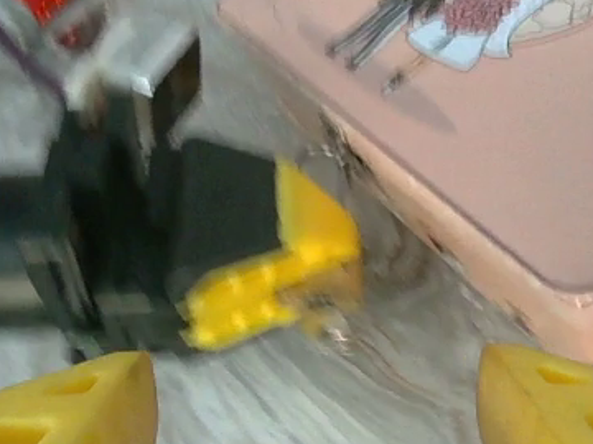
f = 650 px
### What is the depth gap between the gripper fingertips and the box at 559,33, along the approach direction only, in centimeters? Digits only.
14.3

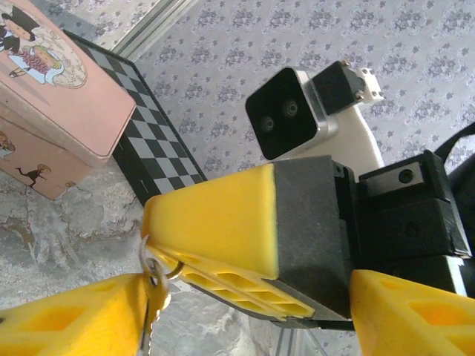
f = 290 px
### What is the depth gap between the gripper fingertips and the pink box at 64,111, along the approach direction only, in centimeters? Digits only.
22.6

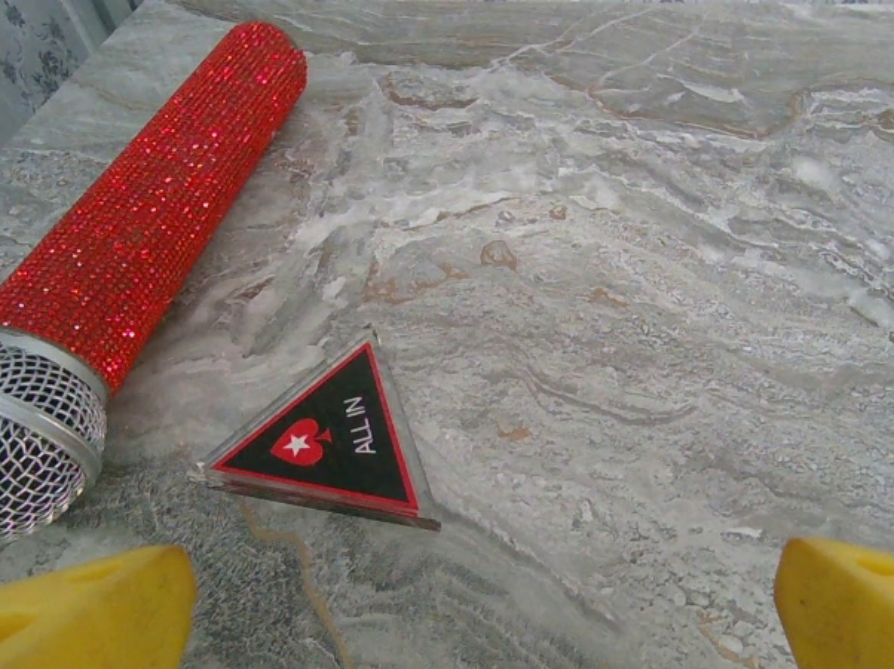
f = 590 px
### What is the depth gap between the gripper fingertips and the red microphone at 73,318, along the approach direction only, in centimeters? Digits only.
7.5

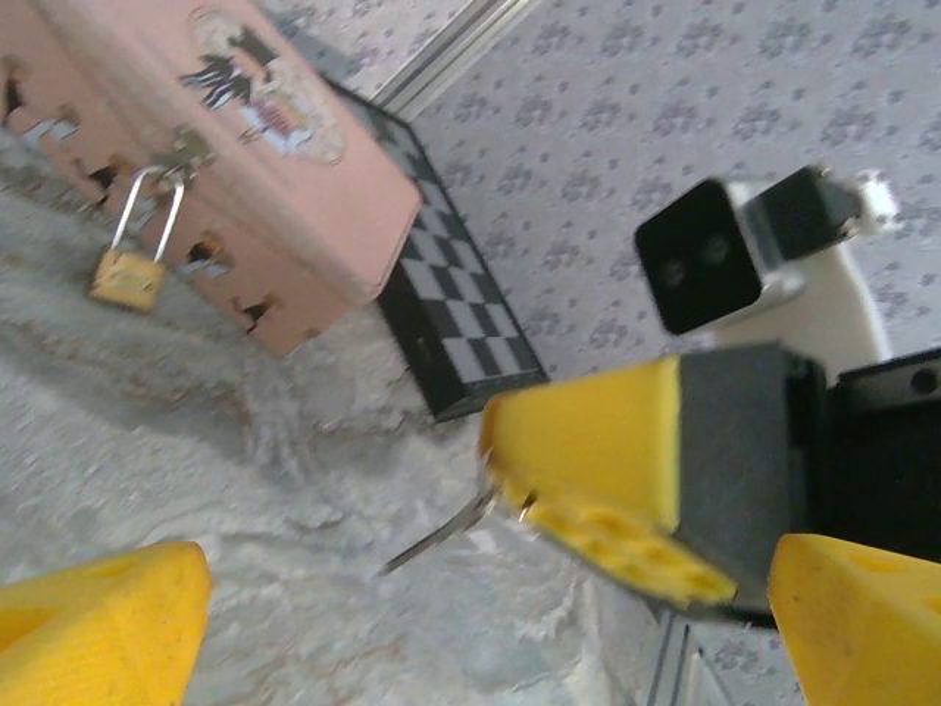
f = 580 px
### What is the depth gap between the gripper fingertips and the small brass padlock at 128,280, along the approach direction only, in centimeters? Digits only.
20.7

